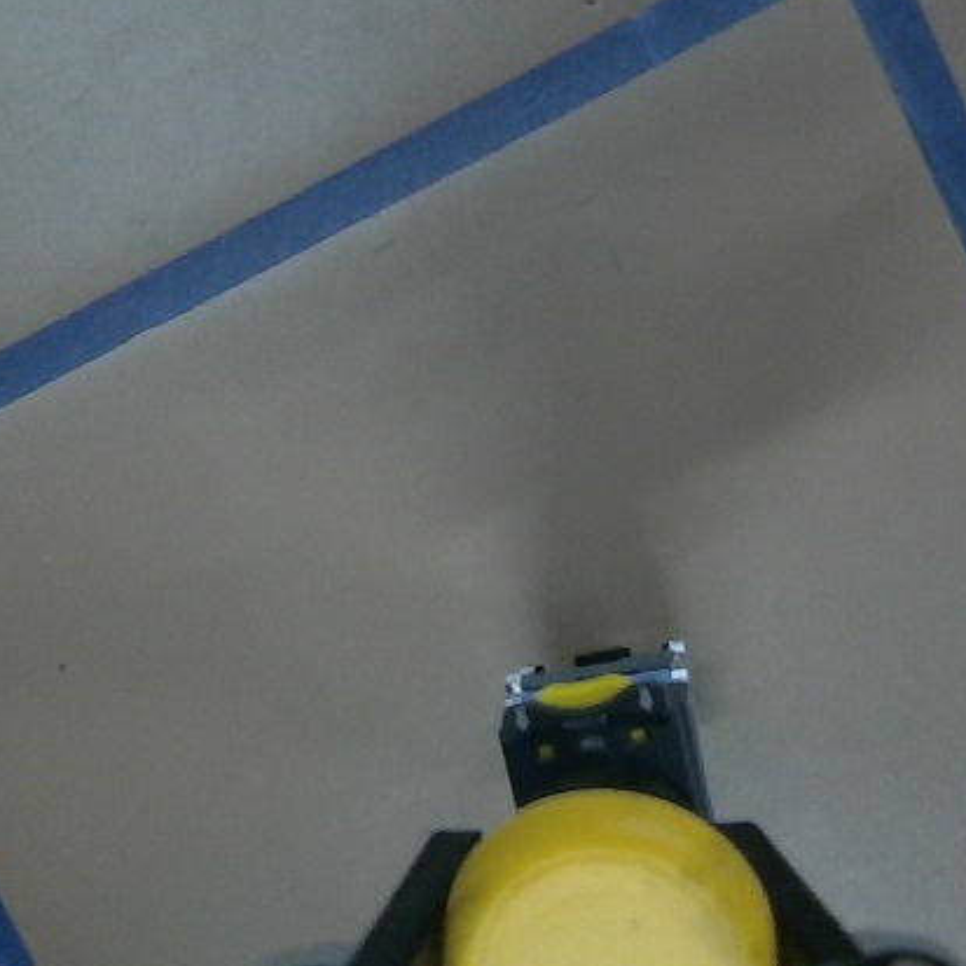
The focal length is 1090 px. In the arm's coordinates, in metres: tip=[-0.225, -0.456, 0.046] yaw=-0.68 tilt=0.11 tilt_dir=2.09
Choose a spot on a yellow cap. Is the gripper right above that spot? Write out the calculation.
Yellow cap: pixel (621, 939)
Spot straight below the gripper: (591, 890)
Offset right in the picture ~ 0.004 m
Offset up in the picture ~ 0.005 m (as if seen from straight overhead; perspective puts the point's pixel below the landing spot)
Picture right, in the arm's axes = (cos(yaw), sin(yaw)) = (cos(-0.68), sin(-0.68)) = (0.778, -0.629)
Picture up, in the arm's axes = (-sin(yaw), cos(yaw)) = (0.629, 0.778)
Move = offset right * picture right + offset up * picture up = 0.004 * (0.778, -0.629) + 0.005 * (0.629, 0.778) = (0.006, 0.001) m
New position = tip + move = (-0.225, -0.456) + (0.006, 0.001) = (-0.219, -0.455) m
Distance to move = sqrt(0.006**2 + 0.001**2) = 0.006 m
Lined up (within 0.02 m)? 0.006 < 0.02, so yes
